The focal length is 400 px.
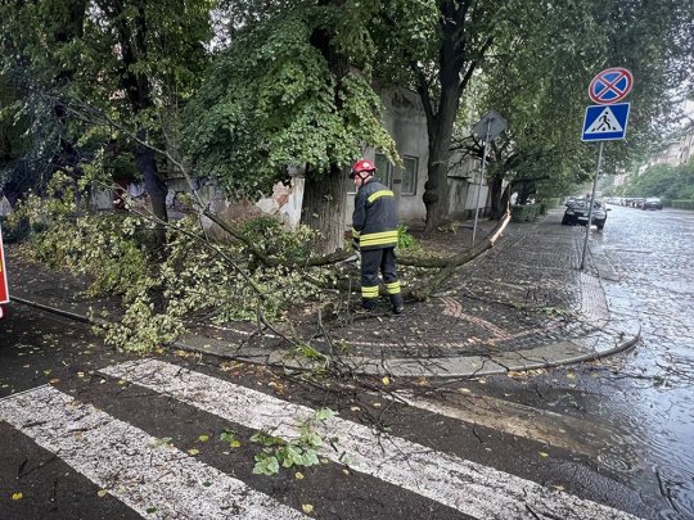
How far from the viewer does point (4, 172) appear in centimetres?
1011

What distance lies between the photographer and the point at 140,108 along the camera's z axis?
7.91 m

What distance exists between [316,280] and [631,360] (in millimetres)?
3910

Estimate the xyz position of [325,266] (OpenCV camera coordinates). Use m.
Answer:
(-0.33, 0.10, 6.41)

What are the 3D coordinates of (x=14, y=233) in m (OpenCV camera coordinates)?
(-9.43, -0.77, 11.60)

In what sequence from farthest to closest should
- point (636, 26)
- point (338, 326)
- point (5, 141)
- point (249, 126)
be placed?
point (5, 141) > point (636, 26) > point (249, 126) > point (338, 326)

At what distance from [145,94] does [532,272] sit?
8.56 m

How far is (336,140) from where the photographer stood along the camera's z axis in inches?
237

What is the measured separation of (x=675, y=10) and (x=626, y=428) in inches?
332

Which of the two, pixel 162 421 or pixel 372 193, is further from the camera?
pixel 372 193

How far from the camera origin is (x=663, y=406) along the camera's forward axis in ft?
11.4

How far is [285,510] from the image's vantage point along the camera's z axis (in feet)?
7.31

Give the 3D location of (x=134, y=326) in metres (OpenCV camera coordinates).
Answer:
(-2.46, 0.77, 4.73)

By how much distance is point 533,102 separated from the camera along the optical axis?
9.19 metres

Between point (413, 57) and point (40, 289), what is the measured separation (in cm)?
940

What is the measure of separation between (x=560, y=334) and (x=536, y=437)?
2330mm

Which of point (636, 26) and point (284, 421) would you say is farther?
point (636, 26)

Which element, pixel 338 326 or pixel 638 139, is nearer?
pixel 338 326

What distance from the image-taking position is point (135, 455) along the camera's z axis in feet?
8.69

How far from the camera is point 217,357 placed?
4191 mm

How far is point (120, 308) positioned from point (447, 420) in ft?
15.0

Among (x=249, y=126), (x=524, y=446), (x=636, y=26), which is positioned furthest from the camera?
(x=636, y=26)

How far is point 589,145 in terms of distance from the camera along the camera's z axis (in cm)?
1659
